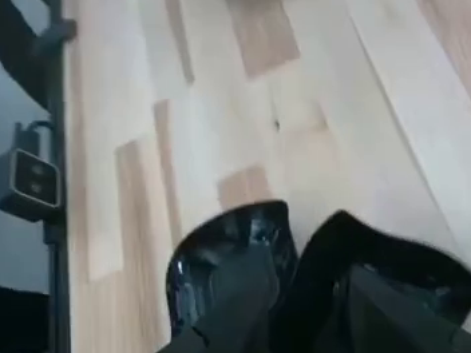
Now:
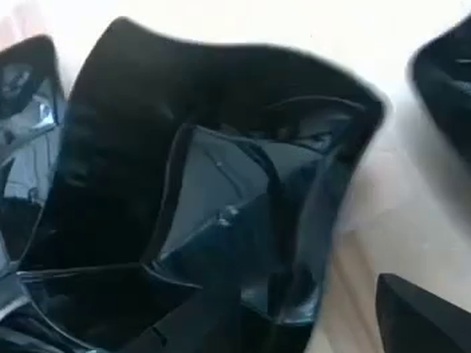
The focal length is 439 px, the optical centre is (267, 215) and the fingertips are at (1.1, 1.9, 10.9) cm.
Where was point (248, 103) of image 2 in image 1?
[409, 269]
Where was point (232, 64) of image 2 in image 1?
[402, 249]
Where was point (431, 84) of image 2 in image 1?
out of view
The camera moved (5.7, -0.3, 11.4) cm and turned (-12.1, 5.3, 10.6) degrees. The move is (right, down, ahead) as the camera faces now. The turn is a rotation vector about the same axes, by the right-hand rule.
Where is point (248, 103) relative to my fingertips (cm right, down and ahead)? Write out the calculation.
Same point in image 1: (409, 269)
Lens distortion: small
Without the rotation = (409, 269) rotated by (12.1, -5.3, -10.6) degrees = (364, 153)
Disparity in x = 364 − 248 = 116 px
Pixels from centre = 364 − 267 = 97 px
Depth = (focal length × move right − pixels from centre × move ahead) / disparity = (439 × 5.7 − 97 × 11.4) / 116 = (2502.3 − 1105.8) / 116 = 1396.5 / 116 = 12.0 cm
Right of the camera = (x − centre x) × depth / focal length = (248 − 267) × 12.0 / 439 = -0.5 cm
Down from the camera = (y − centre y) × depth / focal length = (103 − 215) × 12.0 / 439 = -3.1 cm
From the fingertips = (right, down, depth) − fingertips = (-0.5, -3.1, 12.0) − (1.1, 1.9, 10.9) = (-1.6, -5.0, 1.1) cm
Is that point where the fingertips would close? no
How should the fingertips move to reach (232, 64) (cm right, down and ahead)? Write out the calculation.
Same point in image 1: (402, 249)
Lens distortion: small
Without the rotation = (402, 249) rotated by (12.1, -5.3, -10.6) degrees = (355, 135)
Disparity in x = 355 − 232 = 123 px
Pixels from centre = 355 − 267 = 88 px
Depth = (focal length × move right − pixels from centre × move ahead) / disparity = (439 × 5.7 − 88 × 11.4) / 123 = (2502.3 − 1003.2) / 123 = 1499.1 / 123 = 12.2 cm
Right of the camera = (x − centre x) × depth / focal length = (232 − 267) × 12.2 / 439 = -1.0 cm
Down from the camera = (y − centre y) × depth / focal length = (64 − 215) × 12.2 / 439 = -4.2 cm
From the fingertips = (right, down, depth) − fingertips = (-1.0, -4.2, 12.2) − (1.1, 1.9, 10.9) = (-2.1, -6.1, 1.3) cm
Is that point where the fingertips would close? no
